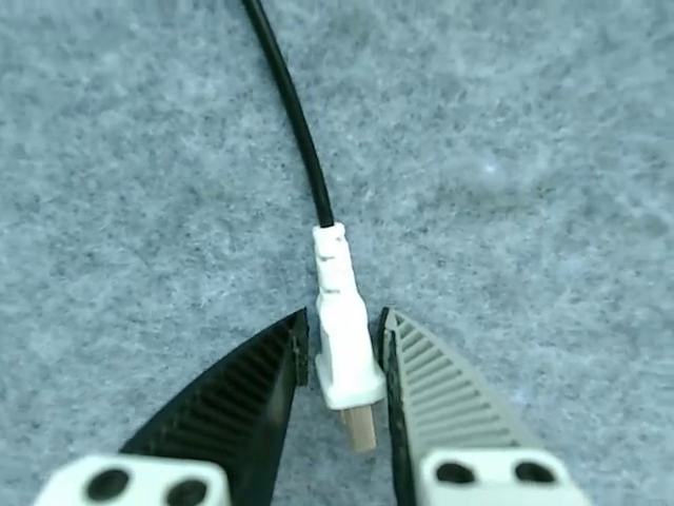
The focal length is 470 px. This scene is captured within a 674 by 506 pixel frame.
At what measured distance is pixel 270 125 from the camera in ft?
0.334

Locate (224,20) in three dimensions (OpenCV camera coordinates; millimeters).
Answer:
(-22, -46, 94)

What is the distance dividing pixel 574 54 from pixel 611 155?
2.3cm

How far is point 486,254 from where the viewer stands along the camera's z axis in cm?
11.2

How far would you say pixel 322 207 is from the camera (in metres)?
0.107

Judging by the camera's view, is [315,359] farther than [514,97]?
Yes

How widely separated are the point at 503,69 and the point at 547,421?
9.2 centimetres

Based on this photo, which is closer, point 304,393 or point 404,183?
point 404,183

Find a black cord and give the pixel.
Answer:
(290,105)

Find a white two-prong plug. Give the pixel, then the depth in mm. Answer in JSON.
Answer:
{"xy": [339, 317], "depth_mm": 111}

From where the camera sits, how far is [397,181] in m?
0.106

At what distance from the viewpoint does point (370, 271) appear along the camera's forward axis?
114mm

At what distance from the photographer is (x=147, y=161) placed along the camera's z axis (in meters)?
0.106

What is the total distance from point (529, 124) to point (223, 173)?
0.218ft

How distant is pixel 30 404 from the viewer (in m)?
0.136

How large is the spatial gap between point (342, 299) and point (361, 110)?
42mm

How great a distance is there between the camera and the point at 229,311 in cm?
12.1

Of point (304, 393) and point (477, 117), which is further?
point (304, 393)

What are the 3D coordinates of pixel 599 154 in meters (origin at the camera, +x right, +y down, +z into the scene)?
(0.056, -0.021, 0.101)
